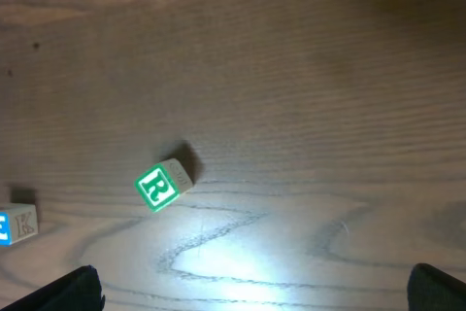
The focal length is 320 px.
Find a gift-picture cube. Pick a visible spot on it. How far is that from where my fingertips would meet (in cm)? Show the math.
Where the fingertips would meet: pixel (248, 289), depth: about 9.5 cm
Gift-picture cube: pixel (10, 224), depth: about 27.5 cm
Ahead = object depth - fingertip depth = 27.5 - 9.5 = 18.0 cm
Right of the fingertips: about -21.0 cm
Down from the fingertips: about 1.0 cm
Distance = sqrt(ahead^2 + right^2 + down^2) = sqrt(18.0^2 + (-21.0)^2 + 1.0^2) = 27.7 cm
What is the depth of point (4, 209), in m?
0.282
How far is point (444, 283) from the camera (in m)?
0.079
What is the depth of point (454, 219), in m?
0.235
